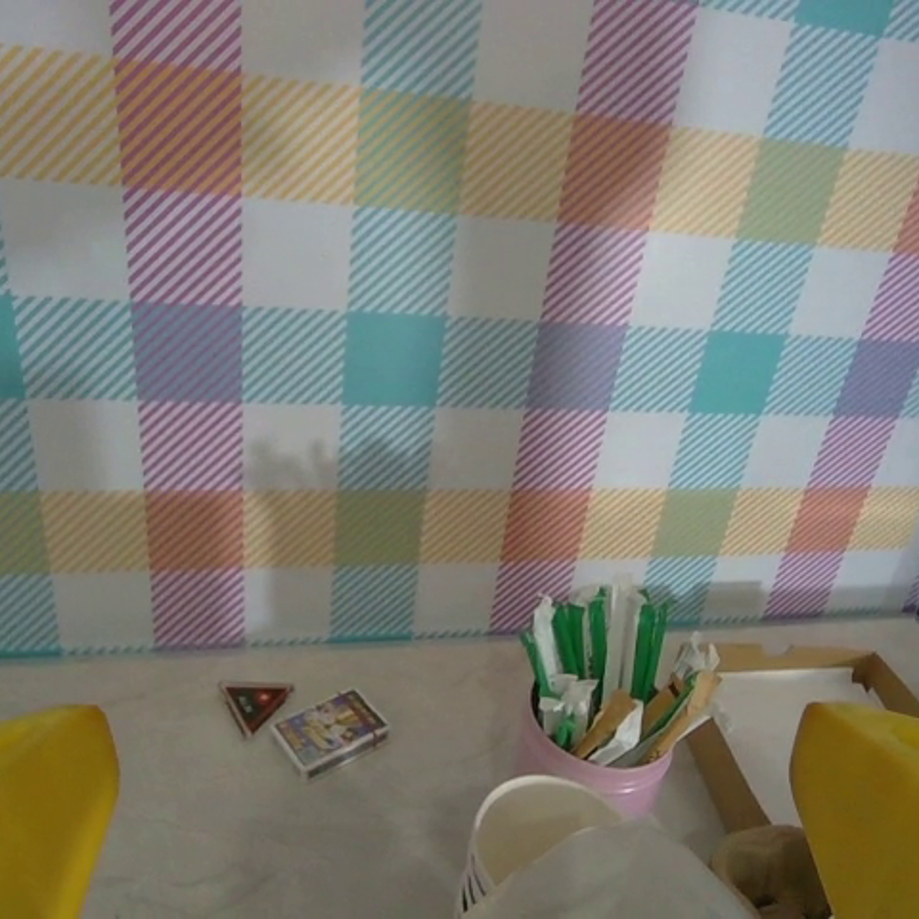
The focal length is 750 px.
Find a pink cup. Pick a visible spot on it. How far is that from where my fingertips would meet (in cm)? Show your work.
Where the fingertips would meet: pixel (453, 746), depth ≈ 9.3 cm
Pink cup: pixel (630, 789), depth ≈ 47.6 cm
Ahead = object depth - fingertip depth = 47.6 - 9.3 = 38.3 cm
Right of the fingertips ≈ 11.6 cm
Down from the fingertips ≈ 17.3 cm
Total distance = √(ahead² + right² + down²) = √(38.3² + 11.6² + 17.3²) = 43.6 cm
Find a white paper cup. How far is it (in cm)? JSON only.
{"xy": [531, 812], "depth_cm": 43.0}
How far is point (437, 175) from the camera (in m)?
0.608
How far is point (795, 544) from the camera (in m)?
0.881
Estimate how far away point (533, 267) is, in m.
0.661
